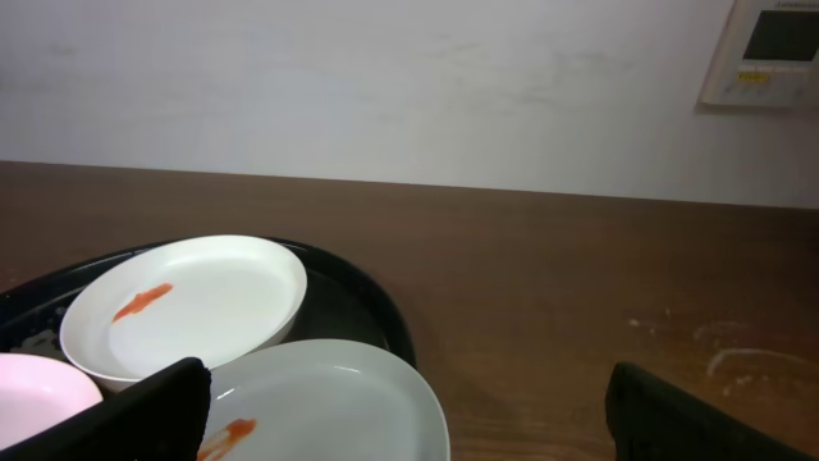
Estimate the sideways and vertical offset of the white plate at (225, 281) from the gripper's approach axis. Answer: Left 18 cm and down 14 cm
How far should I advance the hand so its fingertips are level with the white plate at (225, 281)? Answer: About 27 cm
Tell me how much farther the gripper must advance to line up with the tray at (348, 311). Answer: About 23 cm
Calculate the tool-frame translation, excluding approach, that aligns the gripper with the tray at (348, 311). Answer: Left 5 cm and down 15 cm
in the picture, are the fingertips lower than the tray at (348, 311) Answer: Yes
